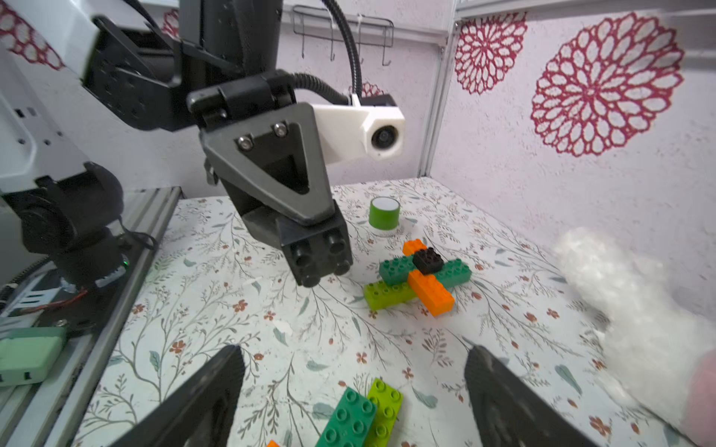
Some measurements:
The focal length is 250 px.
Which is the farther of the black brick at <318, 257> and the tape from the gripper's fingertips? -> tape
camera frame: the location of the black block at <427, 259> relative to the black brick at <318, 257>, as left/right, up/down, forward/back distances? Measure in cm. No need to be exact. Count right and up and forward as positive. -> [12, -4, 25]
